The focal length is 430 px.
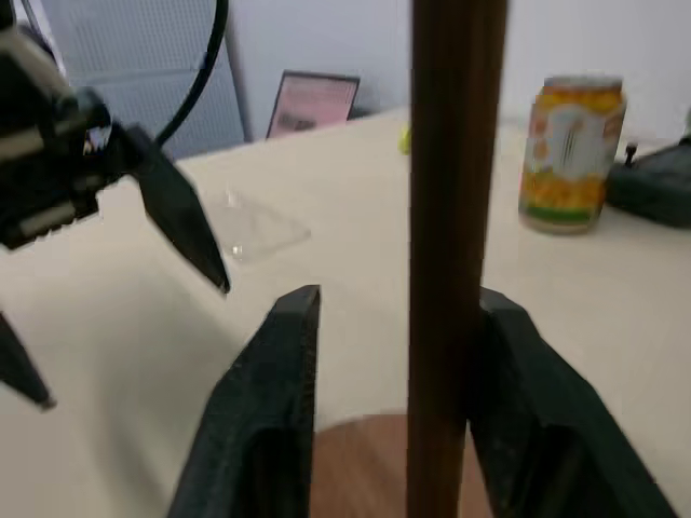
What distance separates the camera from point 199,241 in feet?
0.503

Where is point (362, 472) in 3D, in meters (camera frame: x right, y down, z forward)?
(0.008, 0.084, 0.165)

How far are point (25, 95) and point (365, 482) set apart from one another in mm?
176

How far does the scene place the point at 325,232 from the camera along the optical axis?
39.0cm

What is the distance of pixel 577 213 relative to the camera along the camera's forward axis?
332mm

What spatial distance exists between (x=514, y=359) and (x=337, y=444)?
0.129 m

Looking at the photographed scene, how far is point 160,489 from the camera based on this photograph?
179 mm

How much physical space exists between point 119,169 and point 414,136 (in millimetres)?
146

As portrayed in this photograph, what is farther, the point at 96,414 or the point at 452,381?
the point at 96,414

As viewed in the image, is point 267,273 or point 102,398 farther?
point 267,273

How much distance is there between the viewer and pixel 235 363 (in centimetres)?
6.9

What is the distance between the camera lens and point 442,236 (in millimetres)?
63

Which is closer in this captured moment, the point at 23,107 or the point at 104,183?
the point at 23,107

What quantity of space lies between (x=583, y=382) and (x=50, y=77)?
0.564 feet

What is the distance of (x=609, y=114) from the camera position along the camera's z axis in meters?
0.301

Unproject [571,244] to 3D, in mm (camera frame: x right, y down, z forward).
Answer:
(183, -10, 336)

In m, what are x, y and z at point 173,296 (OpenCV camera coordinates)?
(-0.123, 0.029, 0.309)

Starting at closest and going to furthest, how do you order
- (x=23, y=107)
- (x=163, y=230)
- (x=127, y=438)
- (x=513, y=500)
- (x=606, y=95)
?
(x=513, y=500), (x=23, y=107), (x=163, y=230), (x=127, y=438), (x=606, y=95)

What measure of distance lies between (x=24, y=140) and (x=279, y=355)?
0.130 m

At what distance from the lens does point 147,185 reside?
0.155 metres

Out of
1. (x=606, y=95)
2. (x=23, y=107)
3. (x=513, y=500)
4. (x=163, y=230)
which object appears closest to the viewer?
(x=513, y=500)

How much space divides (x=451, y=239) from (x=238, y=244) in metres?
0.336

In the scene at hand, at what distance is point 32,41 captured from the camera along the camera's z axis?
0.141 metres
